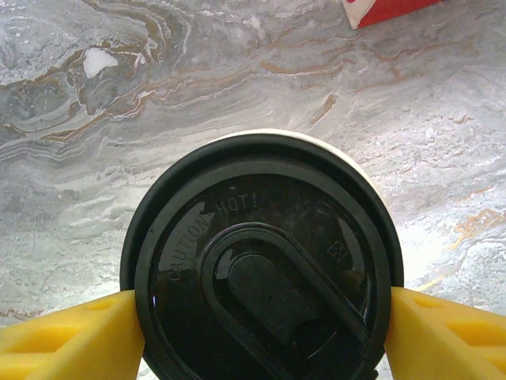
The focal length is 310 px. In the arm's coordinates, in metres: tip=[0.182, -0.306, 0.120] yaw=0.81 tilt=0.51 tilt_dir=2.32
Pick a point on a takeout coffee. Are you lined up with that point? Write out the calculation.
Takeout coffee: pixel (261, 261)
Going straight down, the gripper lands at: (261, 307)
Gap right in the picture ≈ 0.000 m
Gap up in the picture ≈ 0.015 m
Picture right, in the arm's axes = (cos(yaw), sin(yaw)) = (cos(0.81), sin(0.81)) = (0.689, 0.724)
Picture up, in the arm's axes = (-sin(yaw), cos(yaw)) = (-0.724, 0.689)
Move = gap right × picture right + gap up × picture up = 0.000 × (0.689, 0.724) + 0.015 × (-0.724, 0.689) = (-0.011, 0.010) m
New position = tip + move = (0.182, -0.306) + (-0.011, 0.010) = (0.171, -0.296) m
Distance to move = √((-0.011)² + 0.010²) = 0.015 m
Lined up (within 0.02 m)? 0.015 < 0.02, so yes
